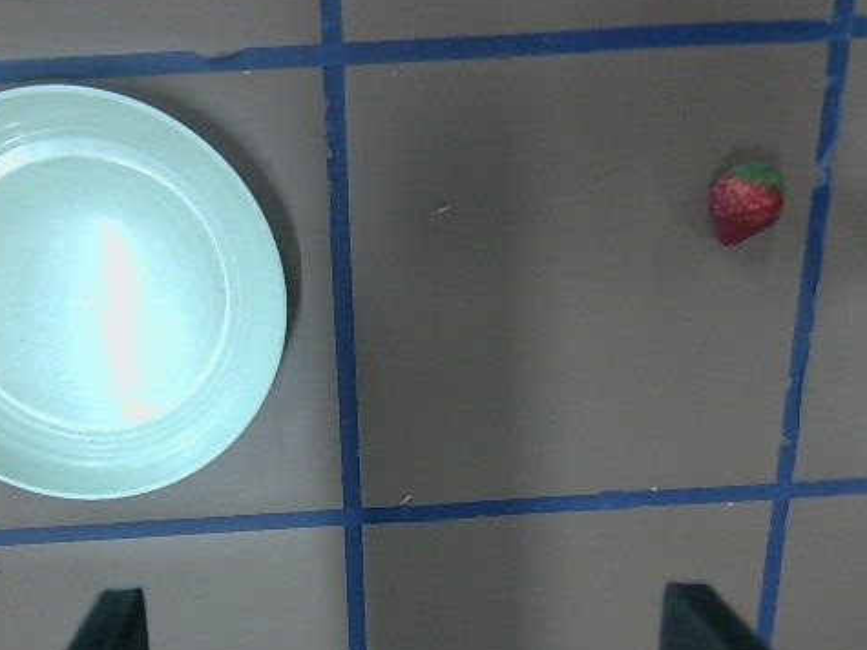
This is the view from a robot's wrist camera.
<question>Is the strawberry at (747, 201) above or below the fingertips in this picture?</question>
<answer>above</answer>
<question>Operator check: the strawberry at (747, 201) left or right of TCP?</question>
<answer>right</answer>
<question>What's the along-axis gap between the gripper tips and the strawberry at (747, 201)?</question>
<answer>about 26 cm</answer>
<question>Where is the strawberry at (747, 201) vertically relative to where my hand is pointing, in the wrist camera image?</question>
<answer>up 8 cm</answer>
